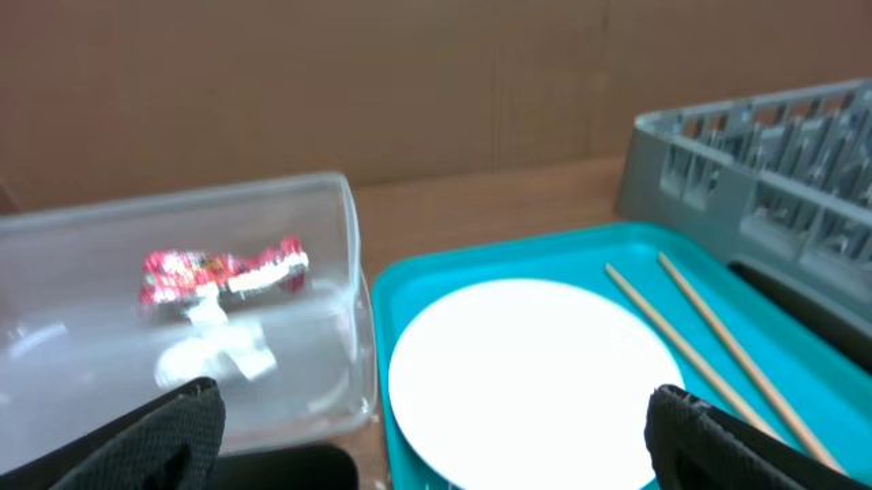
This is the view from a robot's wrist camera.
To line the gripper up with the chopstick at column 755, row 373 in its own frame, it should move 8.4 inches right and 5.3 inches down.
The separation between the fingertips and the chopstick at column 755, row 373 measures 11.7 inches.
